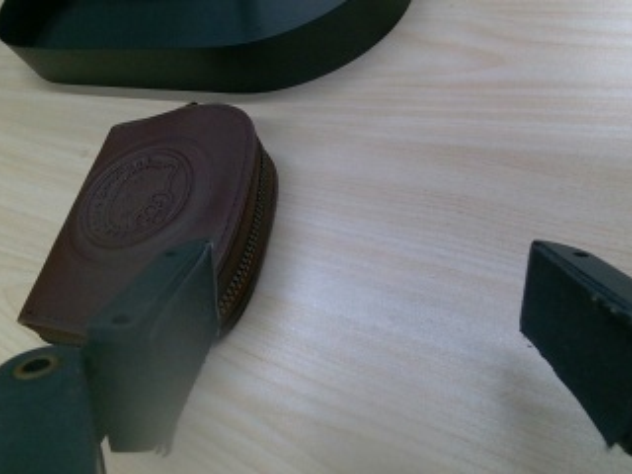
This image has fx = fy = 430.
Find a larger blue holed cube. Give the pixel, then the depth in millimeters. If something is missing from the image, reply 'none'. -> none
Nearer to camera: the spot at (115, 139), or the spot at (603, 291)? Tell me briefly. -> Should be the spot at (603, 291).
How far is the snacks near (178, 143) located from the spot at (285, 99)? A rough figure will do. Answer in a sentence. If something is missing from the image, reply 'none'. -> none
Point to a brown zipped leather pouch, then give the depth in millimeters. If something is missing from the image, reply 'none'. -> (151, 212), 164 mm
